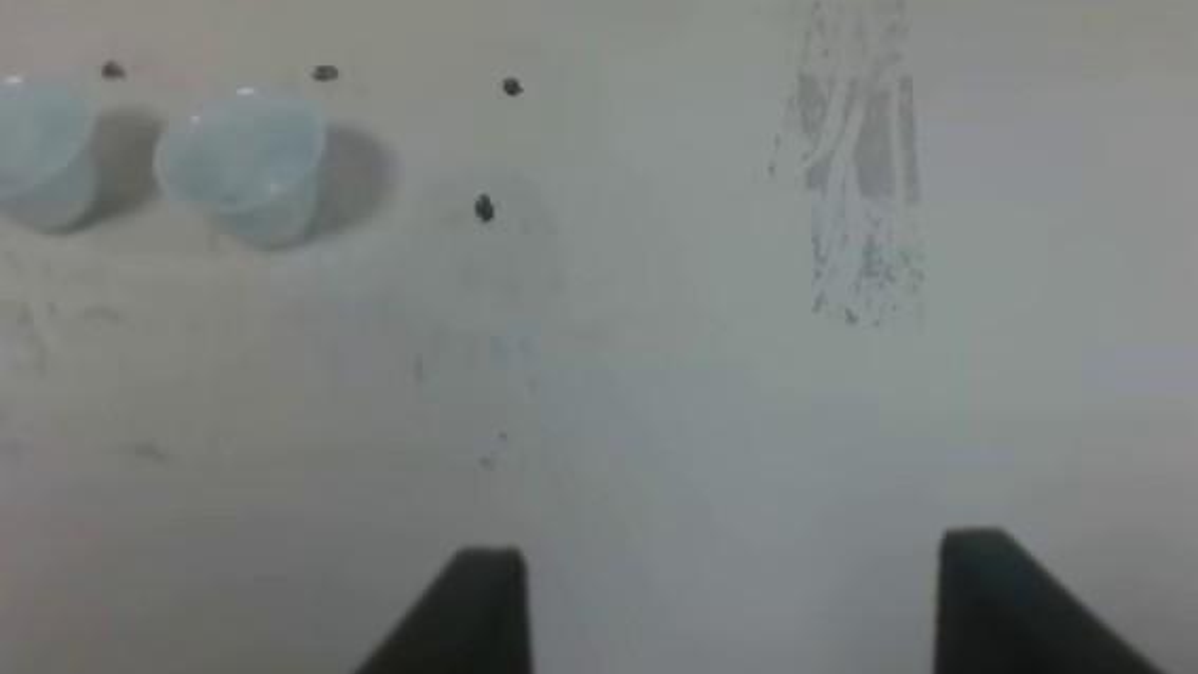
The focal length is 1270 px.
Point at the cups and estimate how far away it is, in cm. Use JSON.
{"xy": [32, 151], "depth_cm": 47.4}
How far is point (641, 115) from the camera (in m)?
0.510
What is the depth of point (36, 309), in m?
0.460
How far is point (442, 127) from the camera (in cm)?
51.0
